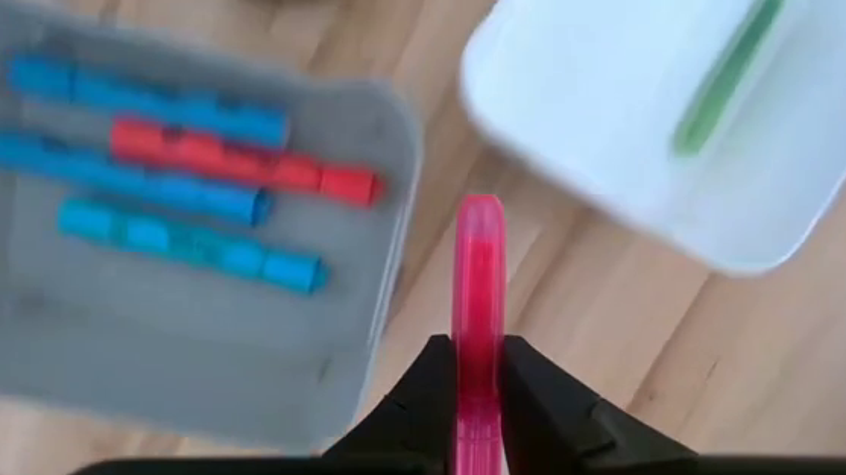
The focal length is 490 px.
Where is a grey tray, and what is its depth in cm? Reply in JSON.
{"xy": [173, 349], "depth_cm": 23.6}
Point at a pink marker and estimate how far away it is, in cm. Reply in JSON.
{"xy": [476, 349], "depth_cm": 10.0}
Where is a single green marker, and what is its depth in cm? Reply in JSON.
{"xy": [728, 76], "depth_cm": 23.9}
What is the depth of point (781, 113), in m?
0.245
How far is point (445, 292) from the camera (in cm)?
25.6
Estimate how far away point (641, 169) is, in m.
0.243
